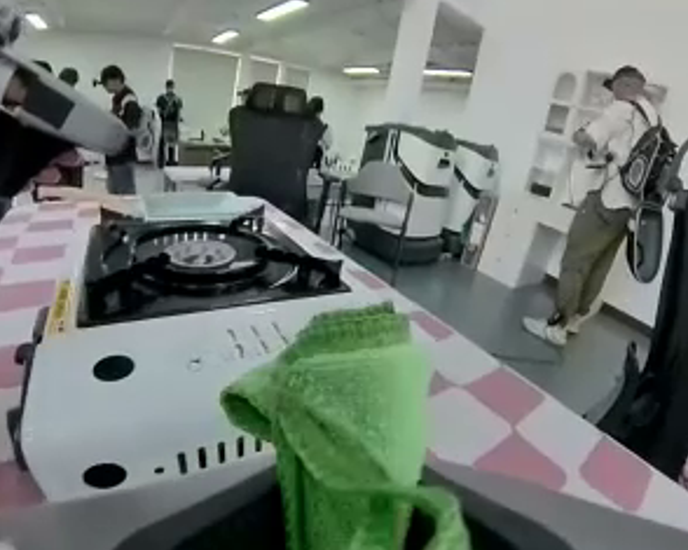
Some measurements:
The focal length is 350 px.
| pixel (x=120, y=455) vs the crumpled green cloth seen at (x=349, y=476) farther | pixel (x=120, y=455) |
| Euclidean distance the crumpled green cloth seen at (x=349, y=476) to pixel (x=443, y=172) | 2.81 meters |
| line length pixel (x=375, y=202) to pixel (x=279, y=399) | 2.75 meters |
| farther target (pixel (x=155, y=22), pixel (x=394, y=73)) | pixel (x=155, y=22) |
